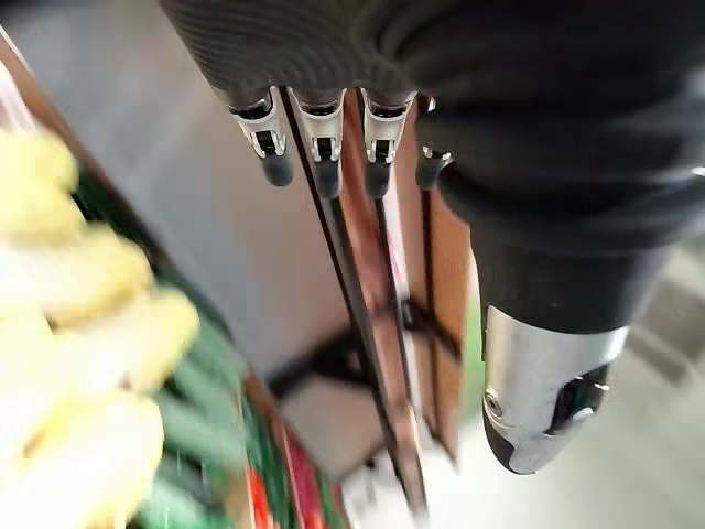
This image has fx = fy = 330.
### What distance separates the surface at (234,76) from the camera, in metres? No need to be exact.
0.09 metres from the camera.

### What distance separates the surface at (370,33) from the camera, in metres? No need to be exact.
0.06 metres from the camera.

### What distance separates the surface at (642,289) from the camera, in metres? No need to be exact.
0.07 metres from the camera.

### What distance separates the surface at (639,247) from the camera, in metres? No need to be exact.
0.06 metres from the camera.

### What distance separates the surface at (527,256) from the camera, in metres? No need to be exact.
0.07 metres from the camera.

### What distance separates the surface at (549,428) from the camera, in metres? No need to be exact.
0.10 metres from the camera.

